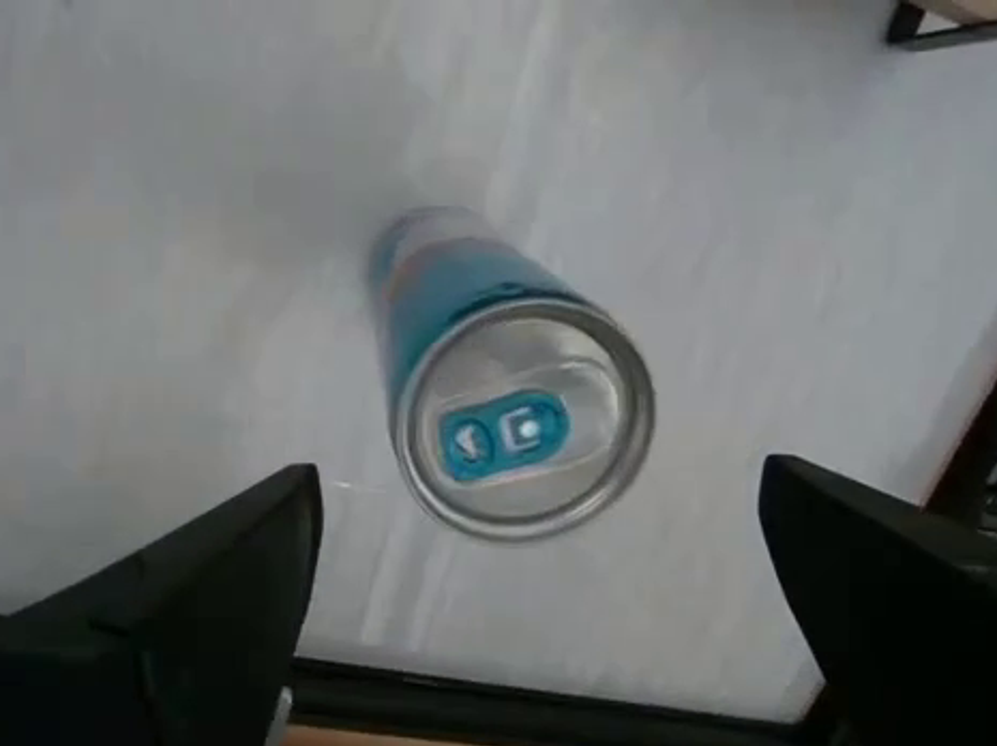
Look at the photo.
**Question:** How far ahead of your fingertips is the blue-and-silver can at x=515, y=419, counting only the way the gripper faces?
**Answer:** About 2.7 cm.

